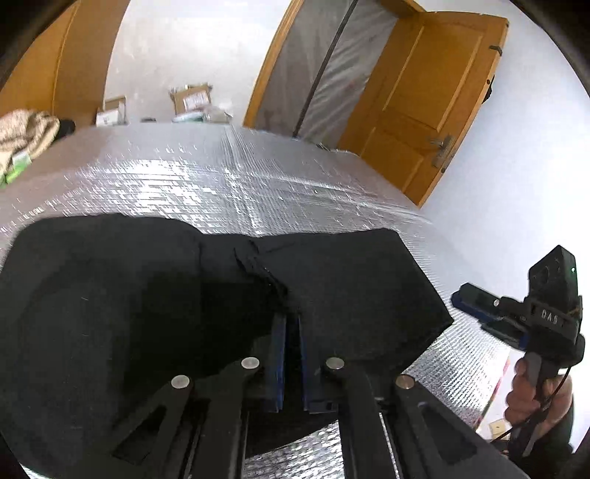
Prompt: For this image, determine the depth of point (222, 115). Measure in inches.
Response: 37.1 inches

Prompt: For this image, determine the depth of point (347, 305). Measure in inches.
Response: 5.8 inches

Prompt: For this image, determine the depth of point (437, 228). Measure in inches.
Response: 19.2 inches

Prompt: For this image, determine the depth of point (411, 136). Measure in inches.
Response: 38.9 inches

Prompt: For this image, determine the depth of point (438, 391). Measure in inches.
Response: 6.1 inches

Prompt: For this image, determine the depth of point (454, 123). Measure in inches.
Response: 28.3 inches

